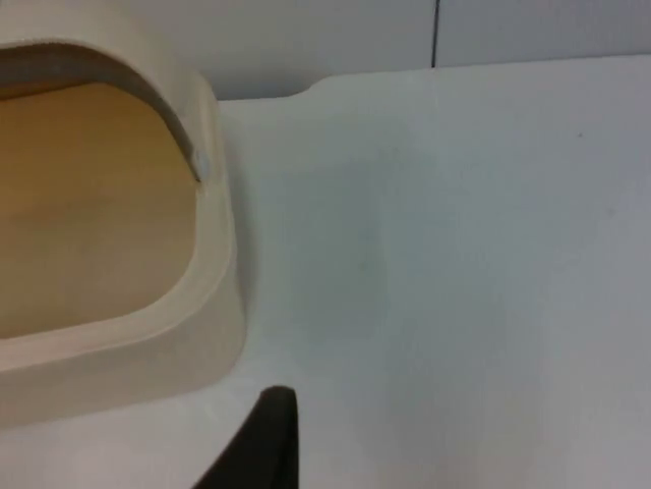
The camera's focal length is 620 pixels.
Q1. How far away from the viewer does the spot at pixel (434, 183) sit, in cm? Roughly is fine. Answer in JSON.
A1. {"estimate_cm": 59}

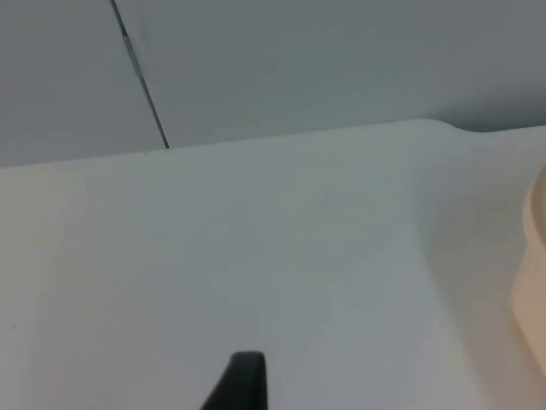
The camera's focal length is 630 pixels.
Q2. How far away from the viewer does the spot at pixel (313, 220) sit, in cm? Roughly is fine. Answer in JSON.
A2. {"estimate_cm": 58}

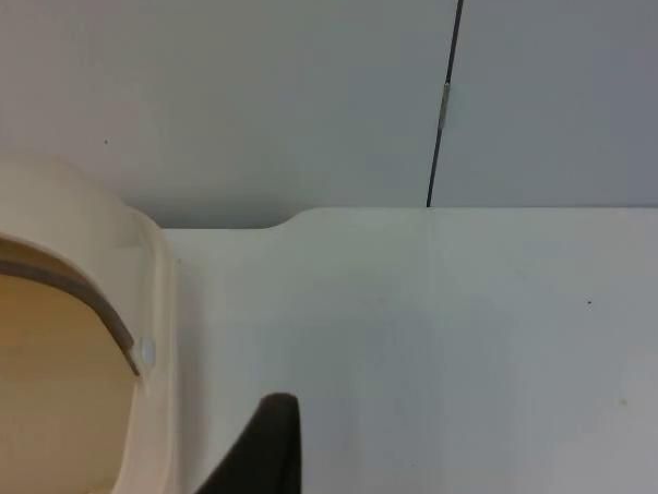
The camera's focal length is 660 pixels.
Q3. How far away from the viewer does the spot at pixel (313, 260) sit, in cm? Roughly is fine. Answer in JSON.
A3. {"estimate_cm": 61}

